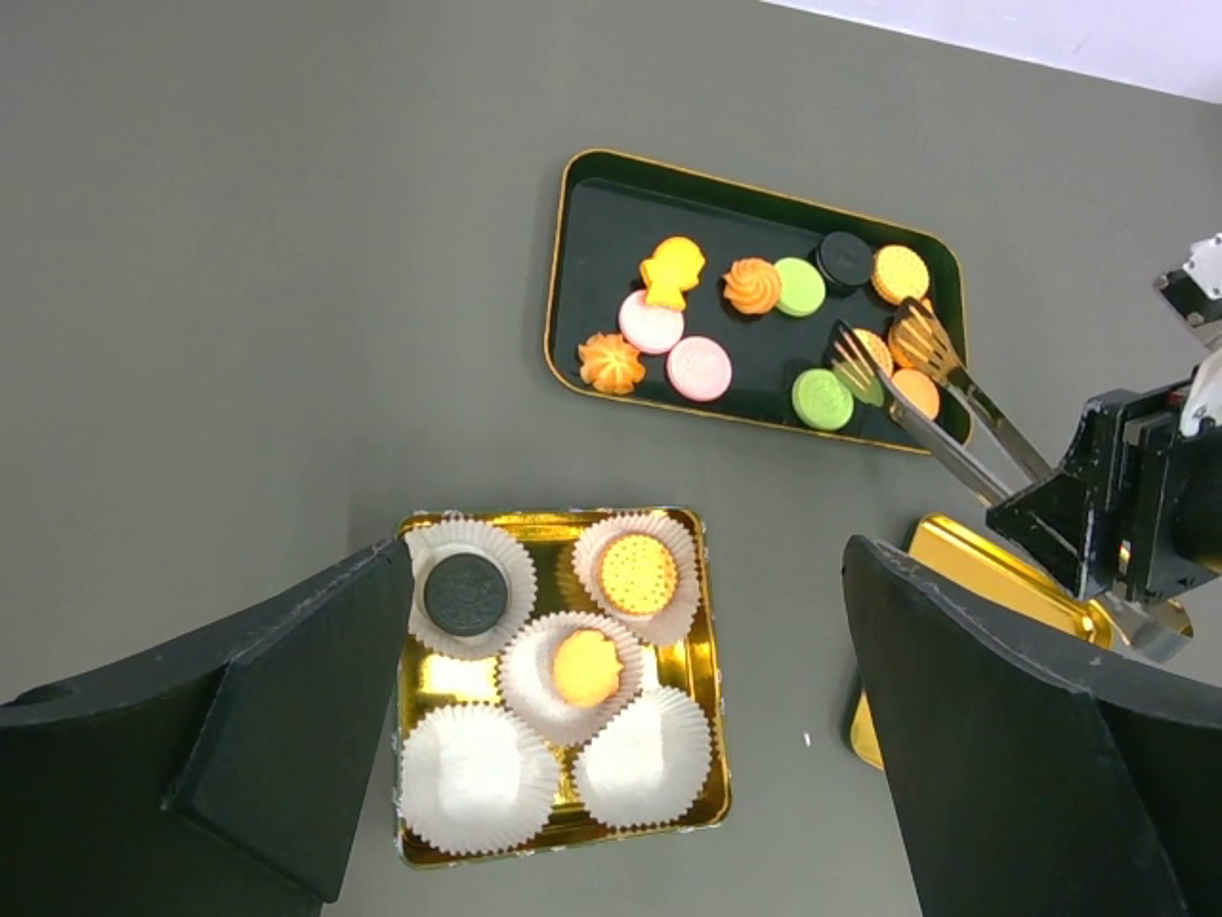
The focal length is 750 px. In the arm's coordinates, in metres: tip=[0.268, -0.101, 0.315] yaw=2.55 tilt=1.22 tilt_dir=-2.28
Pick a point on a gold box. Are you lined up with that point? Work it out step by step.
Gold box: pixel (711, 669)
Where the gripper would land, going straight down: (480, 655)
Error right in the picture ≈ 0.125 m
Error up in the picture ≈ -0.006 m
Picture right, in the arm's axes = (cos(yaw), sin(yaw)) = (cos(2.55), sin(2.55)) = (-0.830, 0.558)
Picture up, in the arm's axes = (-sin(yaw), cos(yaw)) = (-0.558, -0.830)
Move = error right × picture right + error up × picture up = 0.125 × (-0.830, 0.558) + (-0.006) × (-0.558, -0.830) = (-0.100, 0.075) m
Goal = tip + move = (0.268, -0.101) + (-0.100, 0.075) = (0.168, -0.026) m
Length of the move = √((-0.100)² + 0.075²) = 0.125 m
Lined up (within 0.02 m)? 0.125 ≥ 0.02, so no
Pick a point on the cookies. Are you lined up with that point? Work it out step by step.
Cookies: pixel (695, 367)
Where the gripper would land, going straight down: (480, 655)
Error right in the picture ≈ 0.131 m
Error up in the picture ≈ 0.189 m
Picture right, in the arm's axes = (cos(yaw), sin(yaw)) = (cos(2.55), sin(2.55)) = (-0.830, 0.558)
Picture up, in the arm's axes = (-sin(yaw), cos(yaw)) = (-0.558, -0.830)
Move = error right × picture right + error up × picture up = 0.131 × (-0.830, 0.558) + 0.189 × (-0.558, -0.830) = (-0.214, -0.084) m
Goal = tip + move = (0.268, -0.101) + (-0.214, -0.084) = (0.054, -0.185) m
Length of the move = √((-0.214)² + (-0.084)²) = 0.230 m
Lined up (within 0.02 m)? 0.230 ≥ 0.02, so no
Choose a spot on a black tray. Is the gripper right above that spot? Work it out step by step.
Black tray: pixel (569, 249)
Where the gripper would land, going straight down: (480, 655)
Error right in the picture ≈ 0.045 m
Error up in the picture ≈ 0.270 m
Picture right, in the arm's axes = (cos(yaw), sin(yaw)) = (cos(2.55), sin(2.55)) = (-0.830, 0.558)
Picture up, in the arm's axes = (-sin(yaw), cos(yaw)) = (-0.558, -0.830)
Move = error right × picture right + error up × picture up = 0.045 × (-0.830, 0.558) + 0.270 × (-0.558, -0.830) = (-0.188, -0.199) m
Goal = tip + move = (0.268, -0.101) + (-0.188, -0.199) = (0.080, -0.300) m
Length of the move = √((-0.188)² + (-0.199)²) = 0.274 m
Lined up (within 0.02 m)? 0.274 ≥ 0.02, so no
